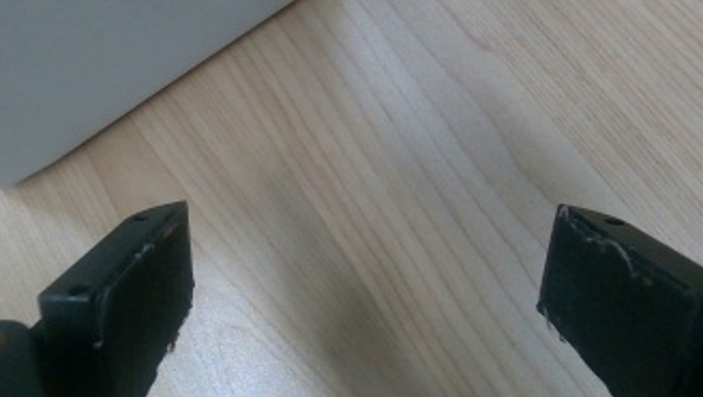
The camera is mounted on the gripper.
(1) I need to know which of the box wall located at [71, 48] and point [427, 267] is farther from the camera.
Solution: point [427, 267]
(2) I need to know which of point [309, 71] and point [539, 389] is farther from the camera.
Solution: point [309, 71]
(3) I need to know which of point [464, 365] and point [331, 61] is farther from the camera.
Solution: point [331, 61]
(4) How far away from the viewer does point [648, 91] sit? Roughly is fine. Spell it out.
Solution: seventeen centimetres
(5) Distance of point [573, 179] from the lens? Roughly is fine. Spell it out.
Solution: sixteen centimetres
